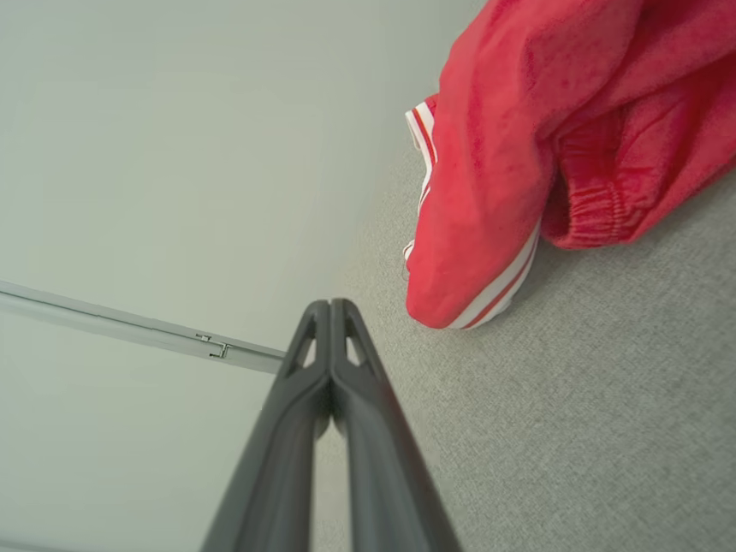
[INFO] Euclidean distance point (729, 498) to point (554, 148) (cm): 12
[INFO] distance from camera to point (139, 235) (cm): 70
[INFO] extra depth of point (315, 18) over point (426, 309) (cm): 38
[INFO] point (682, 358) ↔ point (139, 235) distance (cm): 76
